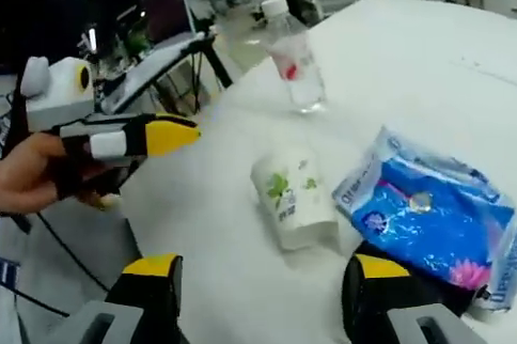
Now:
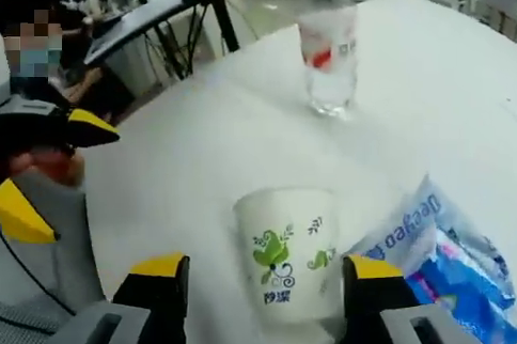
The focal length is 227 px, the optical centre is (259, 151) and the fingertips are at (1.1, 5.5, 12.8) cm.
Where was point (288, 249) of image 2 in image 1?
[287, 180]
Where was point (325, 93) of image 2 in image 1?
[301, 96]
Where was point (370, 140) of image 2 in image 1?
[343, 120]
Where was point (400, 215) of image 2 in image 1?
[368, 156]
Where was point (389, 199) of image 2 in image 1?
[363, 153]
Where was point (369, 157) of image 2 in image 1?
[343, 131]
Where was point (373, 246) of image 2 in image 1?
[354, 182]
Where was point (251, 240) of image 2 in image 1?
[265, 187]
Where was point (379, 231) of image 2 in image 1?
[357, 172]
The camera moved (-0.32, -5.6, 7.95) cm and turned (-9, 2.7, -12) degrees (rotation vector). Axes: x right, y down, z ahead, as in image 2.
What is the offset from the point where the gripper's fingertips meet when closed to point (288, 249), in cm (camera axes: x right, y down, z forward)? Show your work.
Match in image 1: (287, 180)
Lens distortion: small
Corrected for the turn = (287, 180) rotated by (9, -2.7, 12) degrees = (273, 148)
Shift in y = 148 - 249 = -101 px
Pixels from centre = 148 - 151 = -3 px
Depth = (focal length * move down - pixels from centre * move ahead) / shift = (227 * (-5.6) - (-3) * 7.95) / (-101) = (-1271.2 - (-23.85)) / (-101) = -1247.35 / (-101) = 12.3 cm
Right of the camera ~ 1.7 cm
Down from the camera ~ 5.8 cm
Offset = (right, down, depth) - fingertips = (1.7, 5.8, 12.3) - (1.1, 5.5, 12.8) = (0.6, 0.3, -0.5) cm
Between the fingers? yes
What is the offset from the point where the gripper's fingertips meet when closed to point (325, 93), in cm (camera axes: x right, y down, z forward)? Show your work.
Match in image 1: (301, 96)
Lens distortion: small
Corrected for the turn = (301, 96) rotated by (9, -2.7, 12) degrees = (307, 67)
Shift in y = 67 - 93 = -26 px
Pixels from centre = 67 - 151 = -84 px
Depth = (focal length * move down - pixels from centre * move ahead) / shift = (227 * (-5.6) - (-84) * 7.95) / (-26) = (-1271.2 - (-667.8)) / (-26) = -603.4 / (-26) = 23.2 cm
Right of the camera ~ 7.1 cm
Down from the camera ~ -6.2 cm
Offset = (right, down, depth) - fingertips = (7.1, -6.2, 23.2) - (1.1, 5.5, 12.8) = (6.0, -11.7, 10.4) cm
Between the fingers? no
